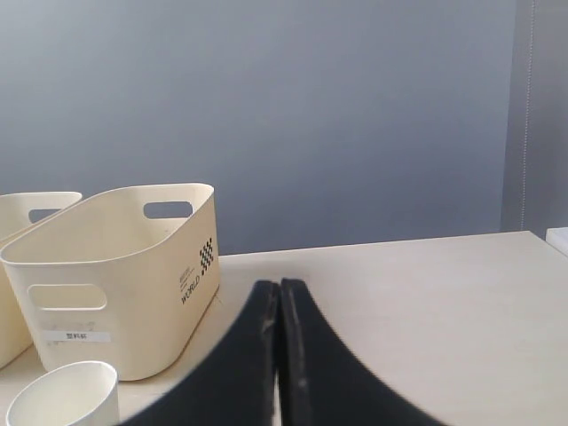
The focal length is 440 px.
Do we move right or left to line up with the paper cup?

Left

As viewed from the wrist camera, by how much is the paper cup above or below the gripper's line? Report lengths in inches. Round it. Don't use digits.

Down: eight inches

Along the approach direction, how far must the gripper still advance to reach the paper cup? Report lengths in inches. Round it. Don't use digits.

Seven inches

